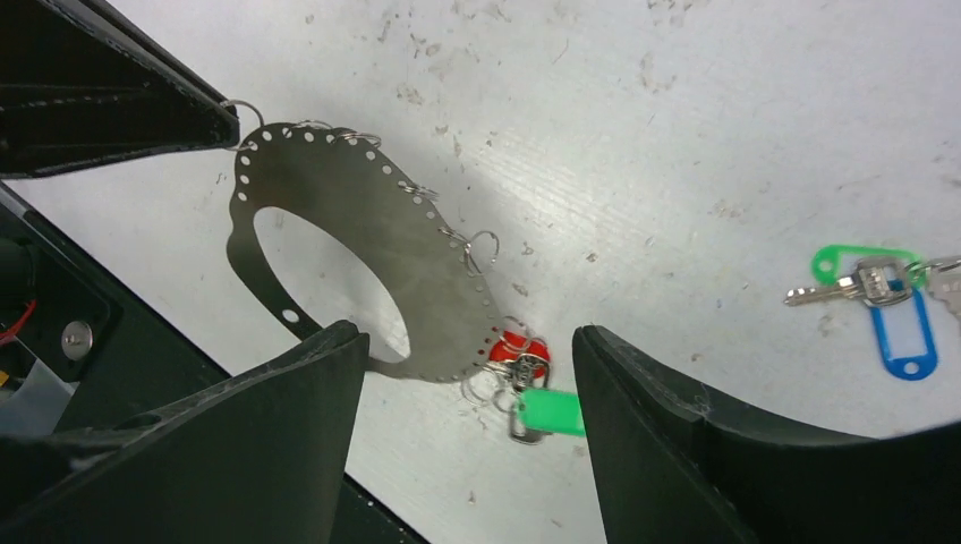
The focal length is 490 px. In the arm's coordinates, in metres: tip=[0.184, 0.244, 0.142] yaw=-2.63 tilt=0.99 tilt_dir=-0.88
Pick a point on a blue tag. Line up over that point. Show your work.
Blue tag: at (912, 367)
Spot straight below the gripper: (536, 324)
Error right in the picture: about 0.185 m
Error up in the picture: about -0.021 m
Picture right, in the arm's axes = (cos(yaw), sin(yaw)) = (cos(-2.63), sin(-2.63)) = (-0.872, -0.490)
Picture up, in the arm's axes = (-sin(yaw), cos(yaw)) = (0.490, -0.872)
Move = error right * picture right + error up * picture up = 0.185 * (-0.872, -0.490) + (-0.021) * (0.490, -0.872) = (-0.172, -0.072) m
Goal = tip + move = (0.184, 0.244) + (-0.172, -0.072) = (0.012, 0.172) m
Distance to move = sqrt((-0.172)^2 + (-0.072)^2) = 0.186 m
Lined up already (within 0.02 m)? 0.186 >= 0.02, so no
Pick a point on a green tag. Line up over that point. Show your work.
Green tag: at (549, 408)
Spot straight below the gripper: (536, 324)
Error right in the picture: about 0.008 m
Error up in the picture: about -0.047 m
Picture right, in the arm's axes = (cos(yaw), sin(yaw)) = (cos(-2.63), sin(-2.63)) = (-0.872, -0.490)
Picture up, in the arm's axes = (-sin(yaw), cos(yaw)) = (0.490, -0.872)
Move = error right * picture right + error up * picture up = 0.008 * (-0.872, -0.490) + (-0.047) * (0.490, -0.872) = (-0.030, 0.037) m
Goal = tip + move = (0.184, 0.244) + (-0.030, 0.037) = (0.154, 0.281) m
Distance to move = sqrt((-0.030)^2 + 0.037^2) = 0.048 m
Lined up already (within 0.02 m)? 0.048 >= 0.02, so no
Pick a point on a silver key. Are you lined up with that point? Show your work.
Silver key: at (866, 286)
Spot straight below the gripper: (536, 324)
Error right in the picture: about 0.167 m
Error up in the picture: about 0.018 m
Picture right, in the arm's axes = (cos(yaw), sin(yaw)) = (cos(-2.63), sin(-2.63)) = (-0.872, -0.490)
Picture up, in the arm's axes = (-sin(yaw), cos(yaw)) = (0.490, -0.872)
Move = error right * picture right + error up * picture up = 0.167 * (-0.872, -0.490) + 0.018 * (0.490, -0.872) = (-0.137, -0.098) m
Goal = tip + move = (0.184, 0.244) + (-0.137, -0.098) = (0.047, 0.146) m
Distance to move = sqrt((-0.137)^2 + (-0.098)^2) = 0.168 m
Lined up (within 0.02 m)? 0.168 >= 0.02, so no
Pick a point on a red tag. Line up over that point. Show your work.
Red tag: at (502, 354)
Spot straight below the gripper: (536, 324)
Error right in the picture: about -0.019 m
Error up in the picture: about -0.017 m
Picture right, in the arm's axes = (cos(yaw), sin(yaw)) = (cos(-2.63), sin(-2.63)) = (-0.872, -0.490)
Picture up, in the arm's axes = (-sin(yaw), cos(yaw)) = (0.490, -0.872)
Move = error right * picture right + error up * picture up = -0.019 * (-0.872, -0.490) + (-0.017) * (0.490, -0.872) = (0.008, 0.024) m
Goal = tip + move = (0.184, 0.244) + (0.008, 0.024) = (0.192, 0.268) m
Distance to move = sqrt(0.008^2 + 0.024^2) = 0.025 m
Lined up already (within 0.02 m)? 0.025 >= 0.02, so no
